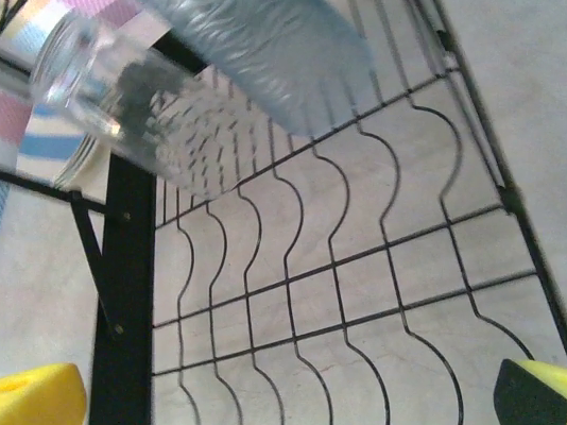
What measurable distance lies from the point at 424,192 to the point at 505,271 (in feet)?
0.219

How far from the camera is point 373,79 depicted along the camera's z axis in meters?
0.310

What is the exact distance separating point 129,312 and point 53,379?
255 mm

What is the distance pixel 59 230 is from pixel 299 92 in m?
0.428

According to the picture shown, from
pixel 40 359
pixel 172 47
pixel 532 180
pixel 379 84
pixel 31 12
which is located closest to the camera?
pixel 532 180

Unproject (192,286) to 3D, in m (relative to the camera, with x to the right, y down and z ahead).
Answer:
(-0.079, 0.064, 0.360)

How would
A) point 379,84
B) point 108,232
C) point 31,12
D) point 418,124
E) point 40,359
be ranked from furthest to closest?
point 31,12, point 40,359, point 108,232, point 379,84, point 418,124

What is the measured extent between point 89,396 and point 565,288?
0.296 meters

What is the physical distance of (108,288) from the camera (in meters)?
0.317

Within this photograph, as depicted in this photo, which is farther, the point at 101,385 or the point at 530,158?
the point at 101,385

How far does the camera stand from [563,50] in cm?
23.5

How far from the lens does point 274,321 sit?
296mm

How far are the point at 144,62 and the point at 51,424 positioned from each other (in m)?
0.255

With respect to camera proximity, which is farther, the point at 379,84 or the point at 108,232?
the point at 108,232

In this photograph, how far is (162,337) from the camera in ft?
1.192

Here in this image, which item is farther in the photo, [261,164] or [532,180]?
[261,164]

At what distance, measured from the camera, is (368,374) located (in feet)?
0.797

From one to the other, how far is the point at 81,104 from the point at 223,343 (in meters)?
0.196

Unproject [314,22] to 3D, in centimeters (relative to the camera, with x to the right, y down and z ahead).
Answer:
(1.9, -11.6, 25.8)

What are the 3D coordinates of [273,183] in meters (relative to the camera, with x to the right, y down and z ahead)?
(-0.008, -0.023, 0.339)

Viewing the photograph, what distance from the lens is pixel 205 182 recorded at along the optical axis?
367mm

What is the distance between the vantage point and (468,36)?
0.899ft

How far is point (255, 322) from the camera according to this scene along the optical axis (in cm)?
30.7
